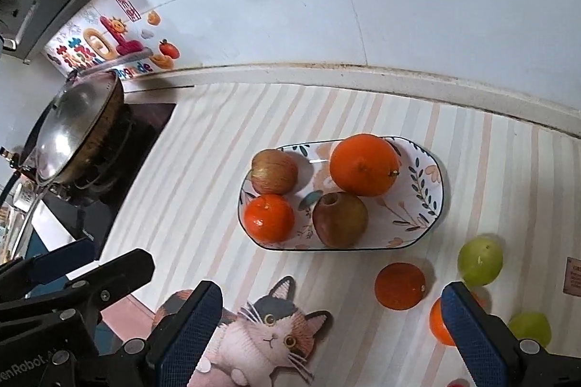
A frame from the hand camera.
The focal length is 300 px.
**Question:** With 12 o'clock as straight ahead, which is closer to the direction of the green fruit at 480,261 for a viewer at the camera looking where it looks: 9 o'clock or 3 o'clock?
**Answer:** 3 o'clock

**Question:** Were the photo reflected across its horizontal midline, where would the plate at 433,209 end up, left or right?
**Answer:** right

